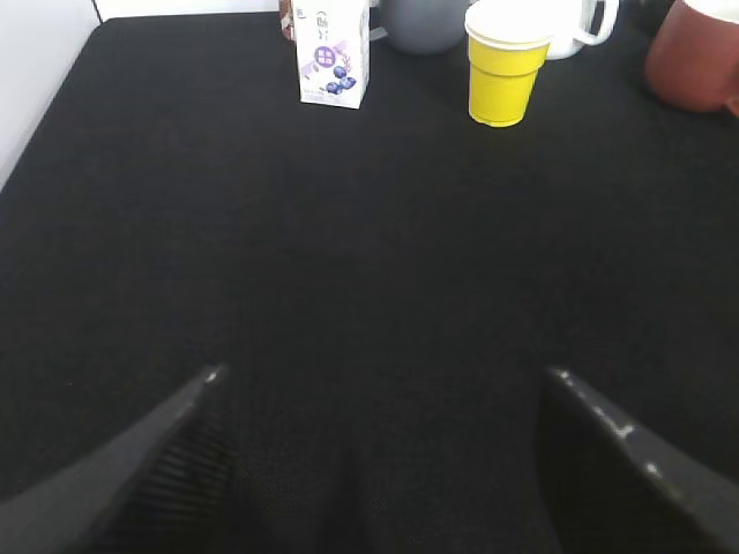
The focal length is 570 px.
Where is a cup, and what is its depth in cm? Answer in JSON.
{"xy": [509, 31], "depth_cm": 42.8}
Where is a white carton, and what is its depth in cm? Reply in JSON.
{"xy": [331, 28], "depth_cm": 44.9}
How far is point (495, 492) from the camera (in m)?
0.271
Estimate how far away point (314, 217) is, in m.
0.397
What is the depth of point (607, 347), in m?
0.323
